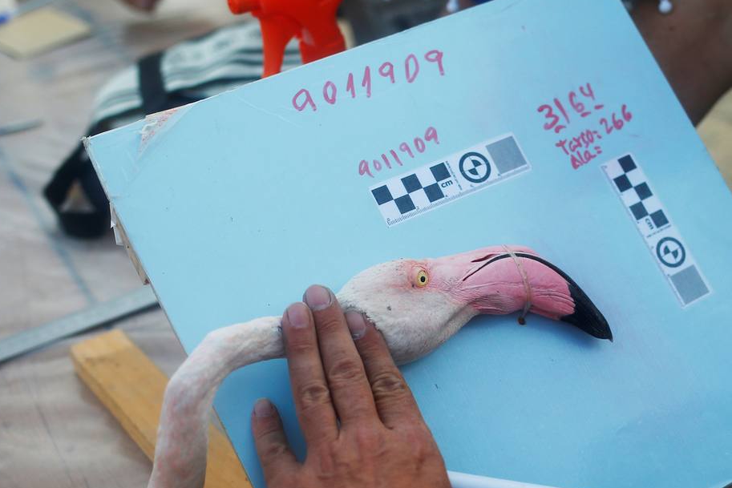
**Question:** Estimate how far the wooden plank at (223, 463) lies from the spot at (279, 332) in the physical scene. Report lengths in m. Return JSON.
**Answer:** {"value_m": 0.200}

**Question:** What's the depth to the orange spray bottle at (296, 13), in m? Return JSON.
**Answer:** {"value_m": 0.822}

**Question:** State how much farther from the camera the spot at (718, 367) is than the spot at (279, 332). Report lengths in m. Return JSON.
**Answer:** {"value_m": 0.100}

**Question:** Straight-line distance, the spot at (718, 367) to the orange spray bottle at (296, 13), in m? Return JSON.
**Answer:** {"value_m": 0.437}

